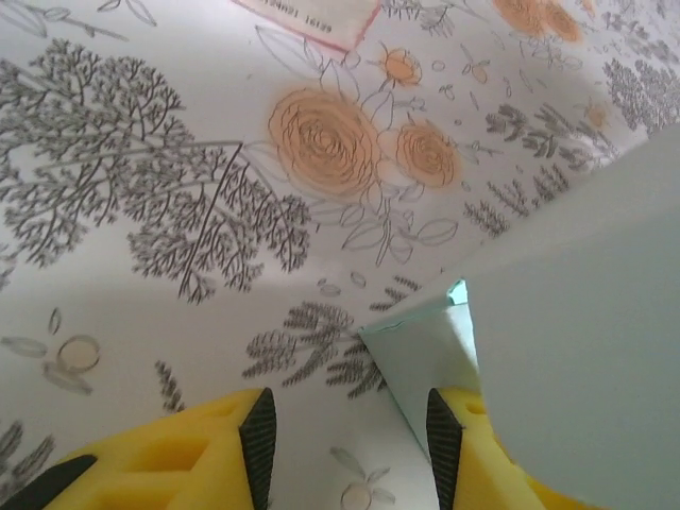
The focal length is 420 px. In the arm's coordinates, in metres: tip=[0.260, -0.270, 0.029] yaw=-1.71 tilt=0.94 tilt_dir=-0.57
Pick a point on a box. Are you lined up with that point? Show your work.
Box: pixel (425, 345)
Where the gripper would land if lowered straight down: (321, 408)
Offset right in the picture ≈ 0.011 m
Offset up in the picture ≈ 0.013 m
Picture right, in the arm's axes = (cos(yaw), sin(yaw)) = (cos(-1.71), sin(-1.71)) = (-0.139, -0.990)
Picture up, in the arm's axes = (-sin(yaw), cos(yaw)) = (0.990, -0.139)
Move = offset right * picture right + offset up * picture up = 0.011 * (-0.139, -0.990) + 0.013 * (0.990, -0.139) = (0.011, -0.013) m
Goal = tip + move = (0.260, -0.270) + (0.011, -0.013) = (0.271, -0.283) m
Distance to move = sqrt(0.011^2 + (-0.013)^2) = 0.017 m
Lined up (within 0.02 m)? 0.017 < 0.02, so yes
